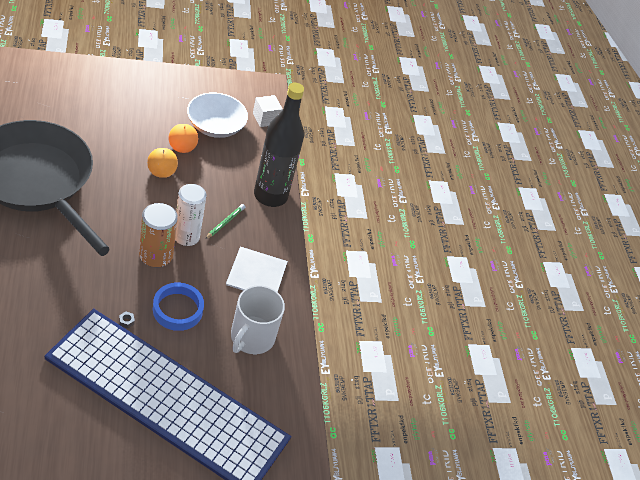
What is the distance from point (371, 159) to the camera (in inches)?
130.17

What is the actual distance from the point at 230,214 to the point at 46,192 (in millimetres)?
373

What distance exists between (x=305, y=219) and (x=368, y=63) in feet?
3.168

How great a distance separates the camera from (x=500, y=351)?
284.3cm

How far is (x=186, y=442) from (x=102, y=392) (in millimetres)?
171

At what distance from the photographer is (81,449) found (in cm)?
144.0

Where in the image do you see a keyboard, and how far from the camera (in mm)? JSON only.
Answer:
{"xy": [168, 399], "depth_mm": 1512}

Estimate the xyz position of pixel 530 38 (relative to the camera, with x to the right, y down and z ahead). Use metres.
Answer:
(0.978, -0.936, 4.059)

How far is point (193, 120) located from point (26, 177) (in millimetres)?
392

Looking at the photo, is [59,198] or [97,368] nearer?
[97,368]

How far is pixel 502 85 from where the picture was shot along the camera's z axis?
12.398 ft

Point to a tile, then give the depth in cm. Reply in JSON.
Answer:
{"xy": [256, 270], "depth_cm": 174.8}

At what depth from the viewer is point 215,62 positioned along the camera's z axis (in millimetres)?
3484

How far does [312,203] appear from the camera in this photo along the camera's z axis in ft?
10.158

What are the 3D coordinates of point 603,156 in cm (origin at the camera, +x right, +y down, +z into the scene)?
(117.0, -34.5, 360.6)

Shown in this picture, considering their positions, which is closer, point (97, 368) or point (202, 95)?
point (97, 368)

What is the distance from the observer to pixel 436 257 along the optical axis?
3.052 m

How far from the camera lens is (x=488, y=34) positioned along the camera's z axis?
4.009 metres

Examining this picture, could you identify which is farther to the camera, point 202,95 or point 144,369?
point 202,95
